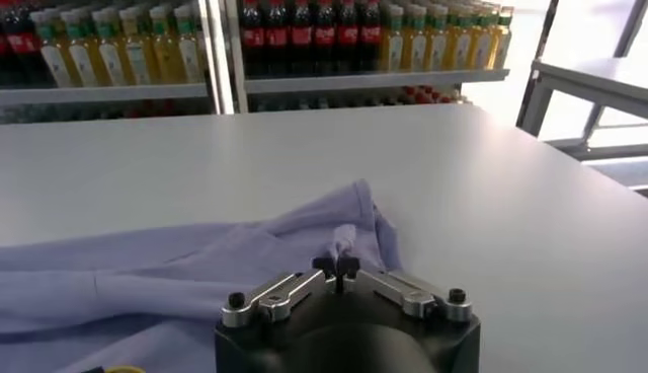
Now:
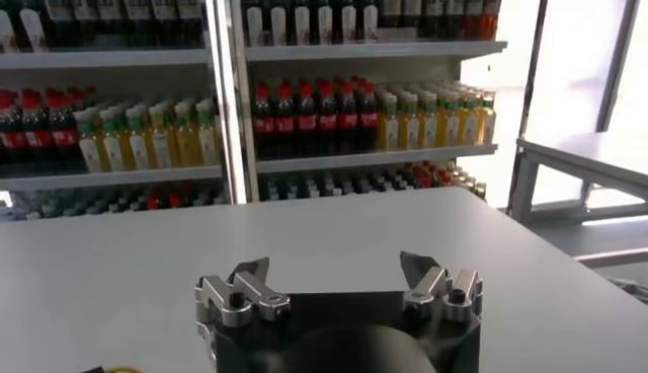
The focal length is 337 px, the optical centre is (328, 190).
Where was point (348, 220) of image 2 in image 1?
[346, 133]
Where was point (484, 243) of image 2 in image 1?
[500, 160]
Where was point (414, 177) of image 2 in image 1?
hidden
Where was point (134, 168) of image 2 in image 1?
[108, 84]
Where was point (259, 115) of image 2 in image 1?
[248, 24]
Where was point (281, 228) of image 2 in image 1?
[270, 140]
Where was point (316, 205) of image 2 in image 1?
[312, 117]
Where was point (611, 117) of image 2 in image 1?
[631, 47]
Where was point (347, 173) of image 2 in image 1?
[344, 98]
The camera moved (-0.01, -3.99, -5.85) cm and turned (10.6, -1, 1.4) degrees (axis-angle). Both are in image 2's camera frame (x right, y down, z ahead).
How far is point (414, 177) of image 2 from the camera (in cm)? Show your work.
In image 1: hidden, so can't triangulate
Estimated depth ~ 128.8 cm
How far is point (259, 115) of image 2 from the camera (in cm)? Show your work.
In image 1: (248, 24)
Lens distortion: small
With the camera's turn undone = (248, 24) rotated by (-10.6, 1, -1.4) degrees = (256, 98)
Shift in y = 98 - 115 = -17 px
Pixels from centre = 98 - 190 = -92 px
Depth = (focal length * move down - pixels from centre * move ahead) / shift = (337 * (-3.99) - (-92) * (-5.85)) / (-17) = (-1344.63 - 538.2) / (-17) = -1882.83 / (-17) = 110.8 cm
